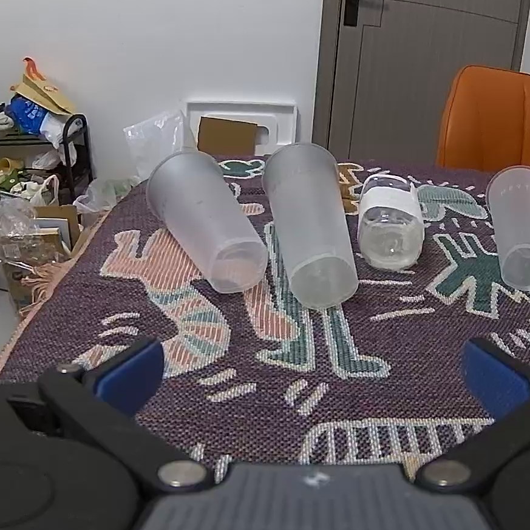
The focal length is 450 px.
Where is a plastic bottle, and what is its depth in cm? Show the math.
Position in the image: (389, 210)
Opposite edges: (358, 222), (423, 222)
Apparent span = 423 - 358 = 65 px
Physical span ≈ 6.0 cm
Depth = focal length × physical span / apparent span = 450 × 6.0 / 65 = 41.5 cm
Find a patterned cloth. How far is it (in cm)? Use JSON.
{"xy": [268, 378], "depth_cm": 29.8}
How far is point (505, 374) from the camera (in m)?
0.106
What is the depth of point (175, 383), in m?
0.283
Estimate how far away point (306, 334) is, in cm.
34.5
